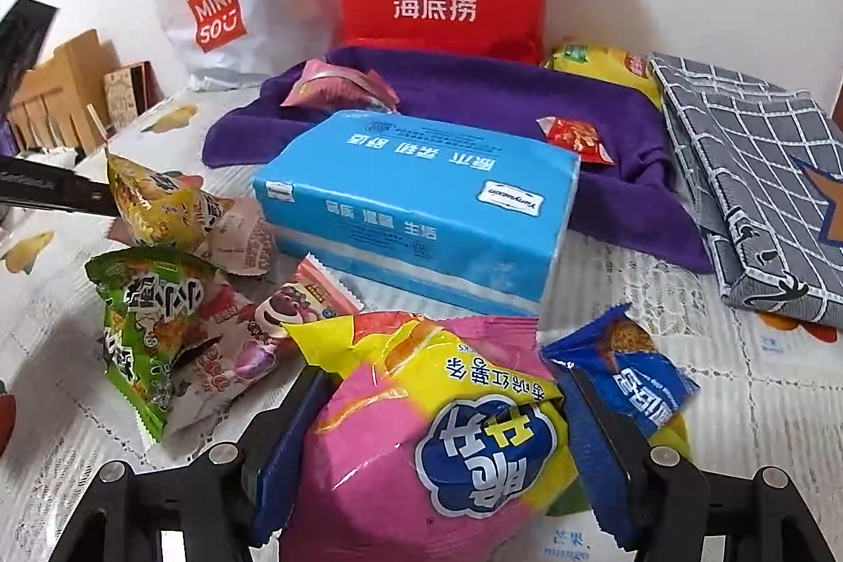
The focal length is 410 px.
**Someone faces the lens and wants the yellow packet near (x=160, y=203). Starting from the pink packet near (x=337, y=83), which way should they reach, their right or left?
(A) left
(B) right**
(B) right

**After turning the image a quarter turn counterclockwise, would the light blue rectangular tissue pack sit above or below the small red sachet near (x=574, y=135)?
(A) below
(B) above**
(A) below

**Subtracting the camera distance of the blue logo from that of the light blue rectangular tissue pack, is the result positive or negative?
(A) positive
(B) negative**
(A) positive

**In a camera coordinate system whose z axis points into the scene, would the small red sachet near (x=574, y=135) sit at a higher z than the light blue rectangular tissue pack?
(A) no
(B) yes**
(B) yes

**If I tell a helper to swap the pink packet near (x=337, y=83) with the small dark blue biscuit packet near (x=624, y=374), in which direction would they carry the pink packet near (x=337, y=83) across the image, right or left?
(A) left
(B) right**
(B) right

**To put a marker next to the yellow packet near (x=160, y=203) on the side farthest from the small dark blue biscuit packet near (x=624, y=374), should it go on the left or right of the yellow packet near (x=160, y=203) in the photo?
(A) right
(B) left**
(B) left

